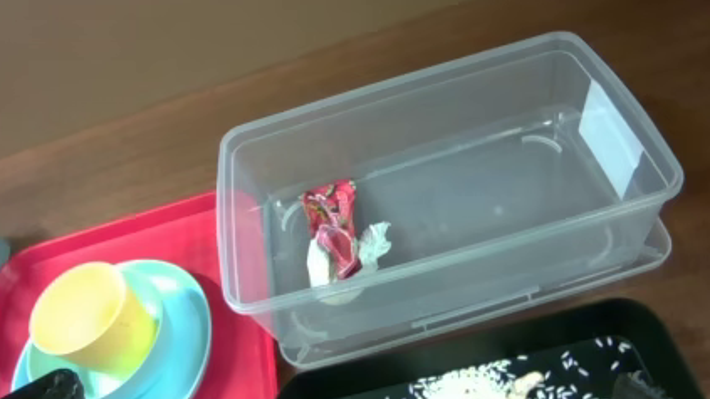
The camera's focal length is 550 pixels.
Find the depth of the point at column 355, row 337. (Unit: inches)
It's 16.9 in away.
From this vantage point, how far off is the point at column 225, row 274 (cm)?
37.8 cm.
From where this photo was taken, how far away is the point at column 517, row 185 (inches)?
19.3 in.
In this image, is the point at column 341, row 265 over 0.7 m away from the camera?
No
